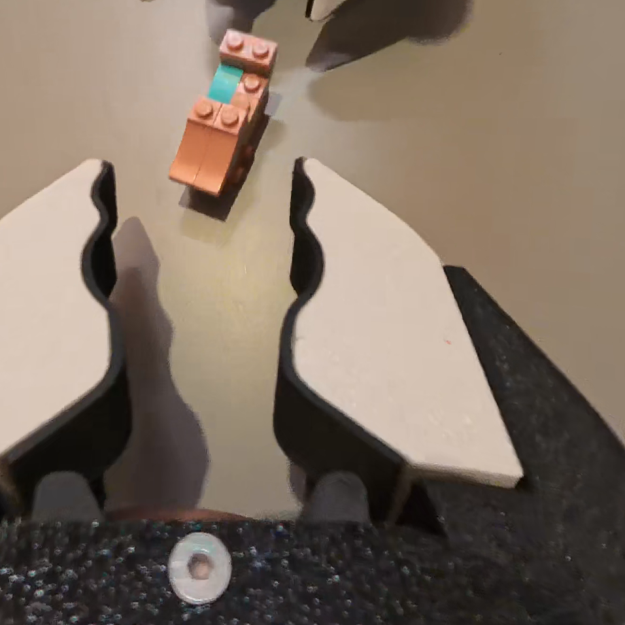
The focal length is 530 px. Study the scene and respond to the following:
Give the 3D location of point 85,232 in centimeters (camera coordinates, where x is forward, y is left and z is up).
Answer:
(9.1, 4.2, 1.5)

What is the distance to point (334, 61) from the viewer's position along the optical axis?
6.63 inches

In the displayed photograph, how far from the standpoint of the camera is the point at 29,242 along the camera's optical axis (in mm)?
87

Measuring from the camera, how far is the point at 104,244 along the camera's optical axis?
9.4 cm

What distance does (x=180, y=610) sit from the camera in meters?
0.05

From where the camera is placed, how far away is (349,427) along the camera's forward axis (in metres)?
0.07

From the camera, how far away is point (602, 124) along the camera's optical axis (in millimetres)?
172

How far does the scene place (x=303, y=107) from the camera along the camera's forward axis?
16.5cm

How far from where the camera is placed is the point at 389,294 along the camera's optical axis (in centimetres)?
9.0

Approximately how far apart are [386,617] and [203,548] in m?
0.02

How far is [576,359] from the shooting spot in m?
0.16

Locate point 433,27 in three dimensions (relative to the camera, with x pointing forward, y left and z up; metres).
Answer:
(0.173, -0.040, 0.096)

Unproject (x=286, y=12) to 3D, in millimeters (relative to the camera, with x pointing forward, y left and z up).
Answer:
(170, 9, 105)
